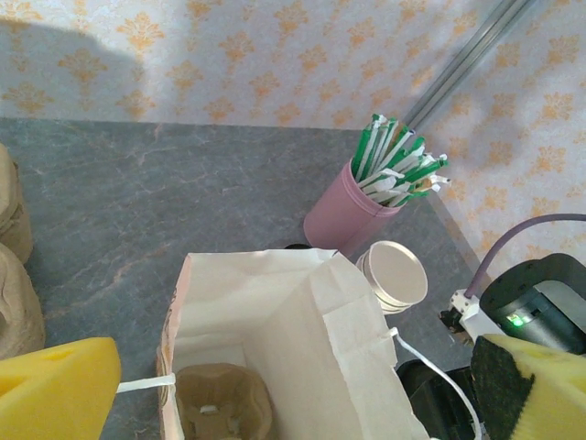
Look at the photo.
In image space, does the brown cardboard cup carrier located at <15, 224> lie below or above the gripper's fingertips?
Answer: The brown cardboard cup carrier located at <15, 224> appears above the gripper's fingertips in the frame.
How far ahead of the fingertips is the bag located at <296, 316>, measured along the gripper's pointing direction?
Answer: Estimated 19.0 cm.
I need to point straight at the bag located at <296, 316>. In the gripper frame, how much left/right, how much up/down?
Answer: Shift 0.3 cm to the right and 15.1 cm down.
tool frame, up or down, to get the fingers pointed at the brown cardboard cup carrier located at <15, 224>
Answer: Shift down.
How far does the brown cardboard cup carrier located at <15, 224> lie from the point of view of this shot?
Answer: That's 33.0 cm.
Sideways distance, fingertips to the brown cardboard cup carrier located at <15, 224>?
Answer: Best guess: 25.8 cm to the left.
